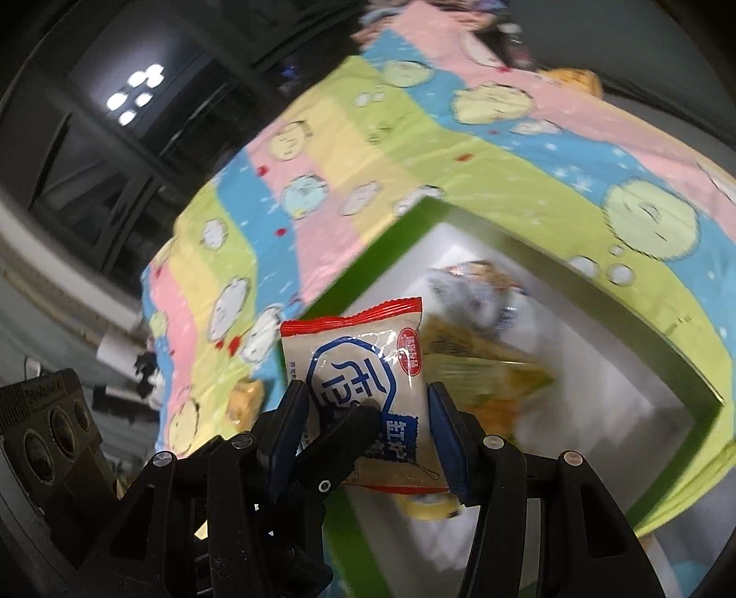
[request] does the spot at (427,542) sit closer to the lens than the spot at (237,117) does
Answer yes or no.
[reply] yes
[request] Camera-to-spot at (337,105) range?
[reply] 482 mm
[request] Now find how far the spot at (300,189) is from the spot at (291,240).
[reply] 123 mm
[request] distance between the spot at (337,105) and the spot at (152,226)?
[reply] 1138 mm
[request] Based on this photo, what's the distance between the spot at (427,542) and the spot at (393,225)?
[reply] 258 mm
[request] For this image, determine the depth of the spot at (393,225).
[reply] 243 mm
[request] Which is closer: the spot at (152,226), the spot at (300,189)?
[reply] the spot at (300,189)
